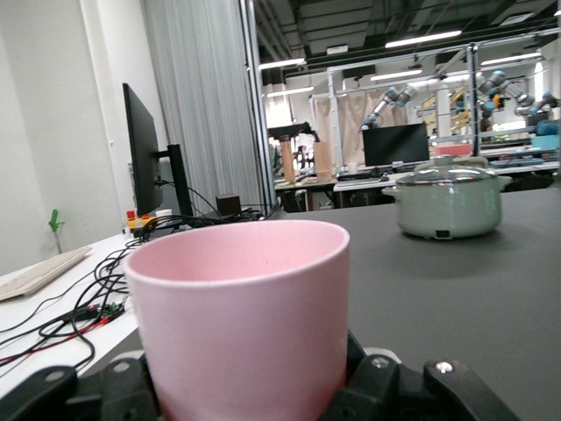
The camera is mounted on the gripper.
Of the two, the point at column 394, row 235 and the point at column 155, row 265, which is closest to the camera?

The point at column 155, row 265

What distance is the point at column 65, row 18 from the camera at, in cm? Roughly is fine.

217 cm

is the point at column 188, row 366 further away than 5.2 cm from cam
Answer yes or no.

Yes

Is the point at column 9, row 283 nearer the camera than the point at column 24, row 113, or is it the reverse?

The point at column 9, row 283

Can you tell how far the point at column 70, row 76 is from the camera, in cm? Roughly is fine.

223 cm

